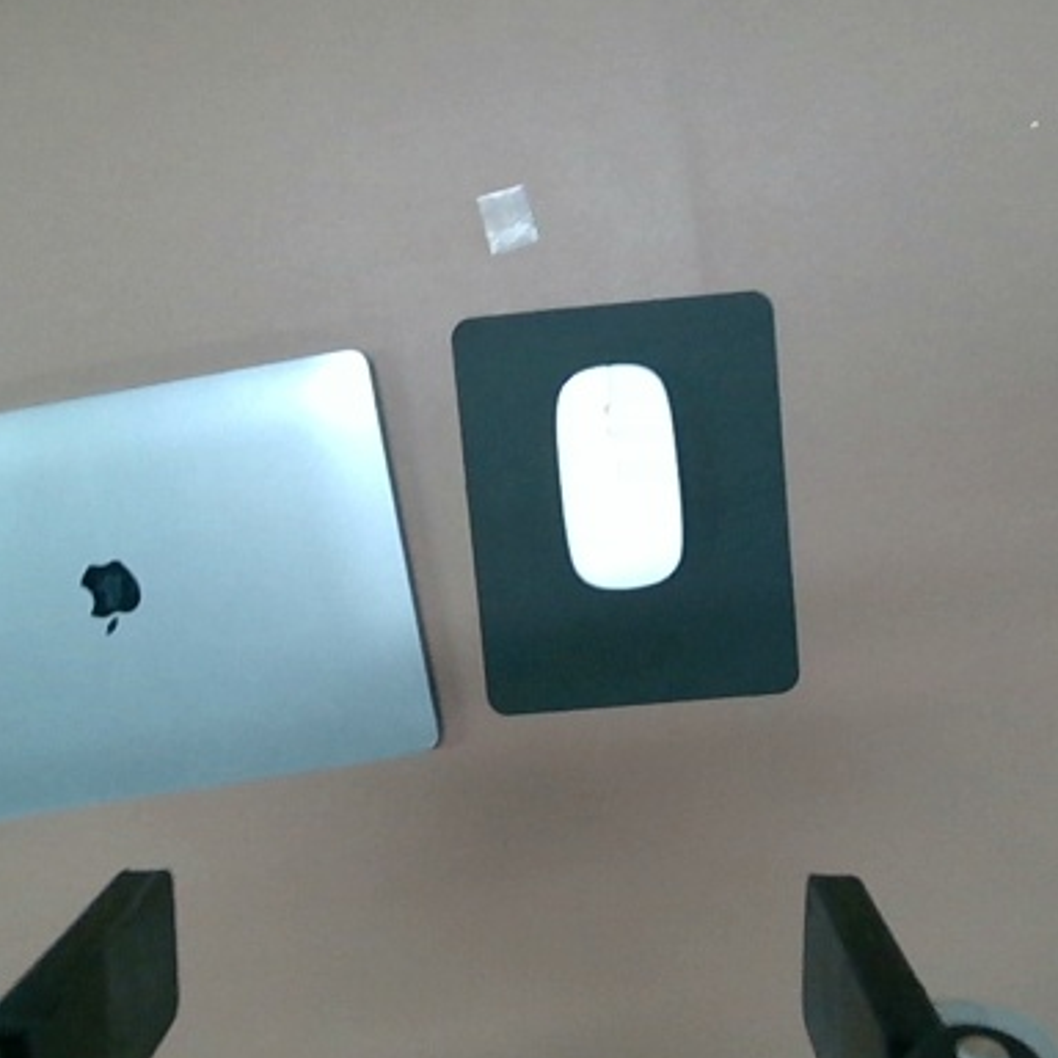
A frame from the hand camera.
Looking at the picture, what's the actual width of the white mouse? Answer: about 5.9cm
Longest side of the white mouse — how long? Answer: about 11.4cm
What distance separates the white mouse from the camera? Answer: about 54.0cm
